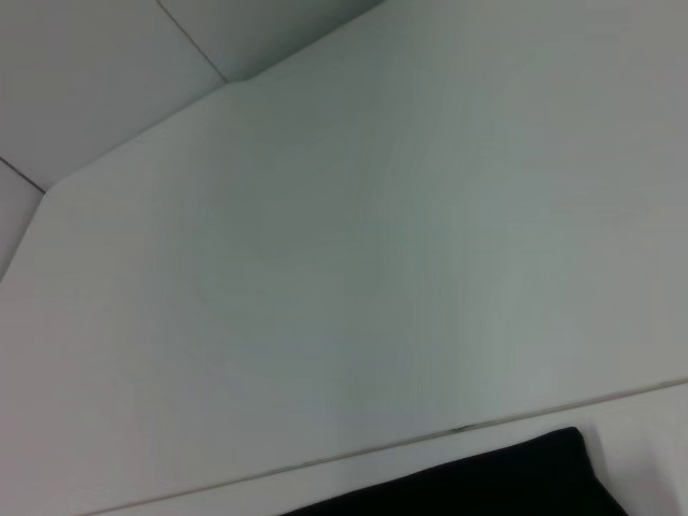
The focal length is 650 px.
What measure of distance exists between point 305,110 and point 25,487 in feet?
1.554

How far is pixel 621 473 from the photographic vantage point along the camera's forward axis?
0.324m

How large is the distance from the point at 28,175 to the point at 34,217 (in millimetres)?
72

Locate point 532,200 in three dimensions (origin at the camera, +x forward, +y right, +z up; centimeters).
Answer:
(46.2, 12.8, 4.2)

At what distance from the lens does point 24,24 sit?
2.738ft

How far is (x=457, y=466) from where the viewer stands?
37.1 centimetres

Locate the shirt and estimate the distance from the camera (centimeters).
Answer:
(505, 478), 34.4 centimeters

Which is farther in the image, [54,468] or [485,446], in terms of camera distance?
[54,468]

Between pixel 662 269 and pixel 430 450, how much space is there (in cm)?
17.1

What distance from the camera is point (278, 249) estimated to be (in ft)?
1.982

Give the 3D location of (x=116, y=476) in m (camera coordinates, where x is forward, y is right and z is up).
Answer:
(0.542, -0.193, -0.179)

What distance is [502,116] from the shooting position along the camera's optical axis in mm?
536

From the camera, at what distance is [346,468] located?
1.370 feet

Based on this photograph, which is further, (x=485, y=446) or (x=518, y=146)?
(x=518, y=146)

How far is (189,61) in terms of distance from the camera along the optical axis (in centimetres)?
87.9

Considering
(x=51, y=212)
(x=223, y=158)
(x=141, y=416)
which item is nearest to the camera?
(x=141, y=416)

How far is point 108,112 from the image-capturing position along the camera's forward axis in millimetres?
948

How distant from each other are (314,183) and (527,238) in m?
0.255
